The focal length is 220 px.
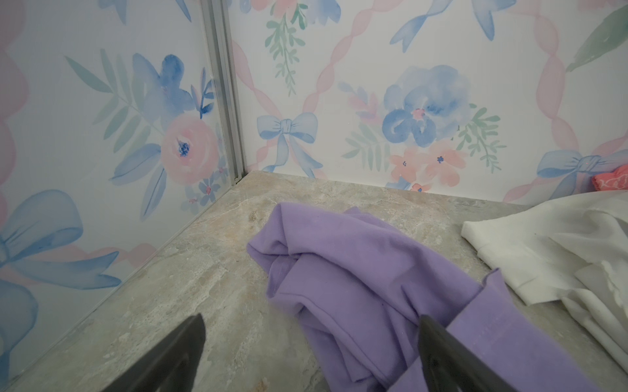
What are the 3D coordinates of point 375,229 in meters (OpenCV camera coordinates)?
(0.060, 0.024, 0.198)

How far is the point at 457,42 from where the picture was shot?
1.190ft

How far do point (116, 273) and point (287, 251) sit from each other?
25.3 centimetres

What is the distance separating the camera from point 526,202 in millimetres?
445

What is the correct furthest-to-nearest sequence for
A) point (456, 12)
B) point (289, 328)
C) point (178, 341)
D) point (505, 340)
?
point (456, 12) → point (289, 328) → point (505, 340) → point (178, 341)

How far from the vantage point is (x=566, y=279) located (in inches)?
10.08

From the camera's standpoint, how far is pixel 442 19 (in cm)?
35.4

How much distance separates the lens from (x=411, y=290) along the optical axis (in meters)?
0.182

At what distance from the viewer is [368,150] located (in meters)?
0.471

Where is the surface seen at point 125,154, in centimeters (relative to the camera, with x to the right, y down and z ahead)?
(-24.9, -5.9, 29.8)

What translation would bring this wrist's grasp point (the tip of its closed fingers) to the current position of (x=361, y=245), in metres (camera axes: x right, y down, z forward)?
(0.048, -0.013, 0.102)

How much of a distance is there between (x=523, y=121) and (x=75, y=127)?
0.655m

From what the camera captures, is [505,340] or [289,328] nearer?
[505,340]

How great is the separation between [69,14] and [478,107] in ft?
1.885

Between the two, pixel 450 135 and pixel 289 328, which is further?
pixel 450 135

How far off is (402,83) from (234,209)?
37.3cm

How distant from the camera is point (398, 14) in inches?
14.32

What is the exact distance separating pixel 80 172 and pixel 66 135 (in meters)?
0.040

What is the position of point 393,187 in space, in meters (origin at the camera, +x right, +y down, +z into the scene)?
(0.190, -0.029, 0.493)

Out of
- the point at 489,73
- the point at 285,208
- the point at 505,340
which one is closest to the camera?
the point at 505,340

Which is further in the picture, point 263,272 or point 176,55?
point 176,55

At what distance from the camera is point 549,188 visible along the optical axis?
42.5 cm

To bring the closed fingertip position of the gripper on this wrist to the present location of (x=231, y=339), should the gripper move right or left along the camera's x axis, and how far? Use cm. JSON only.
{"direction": "left", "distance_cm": 7.3}

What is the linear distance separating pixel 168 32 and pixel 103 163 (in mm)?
212

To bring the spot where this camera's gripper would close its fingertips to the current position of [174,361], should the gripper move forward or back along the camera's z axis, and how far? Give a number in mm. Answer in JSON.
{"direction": "back", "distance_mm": 20}

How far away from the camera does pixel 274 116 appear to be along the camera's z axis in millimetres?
486

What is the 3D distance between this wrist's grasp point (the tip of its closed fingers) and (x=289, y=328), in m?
0.142
